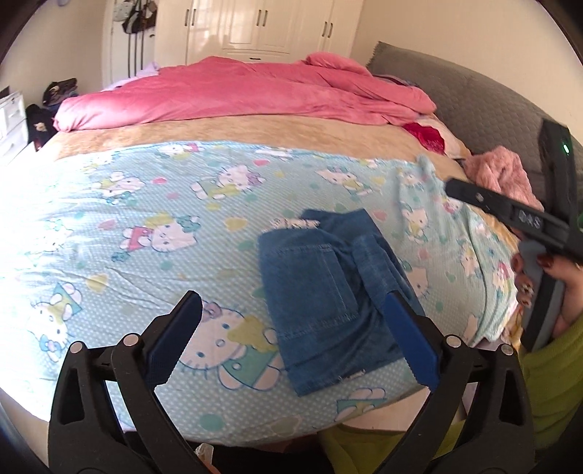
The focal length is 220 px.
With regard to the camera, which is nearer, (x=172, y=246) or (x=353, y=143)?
(x=172, y=246)

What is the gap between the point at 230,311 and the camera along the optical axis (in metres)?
0.230

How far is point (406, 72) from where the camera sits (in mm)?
1267

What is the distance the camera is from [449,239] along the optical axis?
0.383 meters

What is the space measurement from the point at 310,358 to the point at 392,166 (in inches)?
21.65

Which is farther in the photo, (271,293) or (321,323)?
(271,293)

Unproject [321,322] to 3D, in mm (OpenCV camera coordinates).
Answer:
(30, 86, 201)

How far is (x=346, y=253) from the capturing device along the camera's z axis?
0.255 metres

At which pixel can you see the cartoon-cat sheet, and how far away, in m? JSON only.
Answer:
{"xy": [146, 219], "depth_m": 0.298}

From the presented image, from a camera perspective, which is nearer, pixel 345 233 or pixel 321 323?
pixel 321 323

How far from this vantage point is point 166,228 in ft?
0.966

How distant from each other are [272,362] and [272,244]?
0.437ft

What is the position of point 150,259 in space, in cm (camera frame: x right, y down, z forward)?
(-18.5, 3.6, 25.2)

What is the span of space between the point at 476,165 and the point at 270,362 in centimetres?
108.9

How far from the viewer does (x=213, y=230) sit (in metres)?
0.309

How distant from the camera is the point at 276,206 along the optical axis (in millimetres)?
365

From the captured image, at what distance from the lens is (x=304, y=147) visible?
1.798 ft

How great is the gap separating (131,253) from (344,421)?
34.1 cm
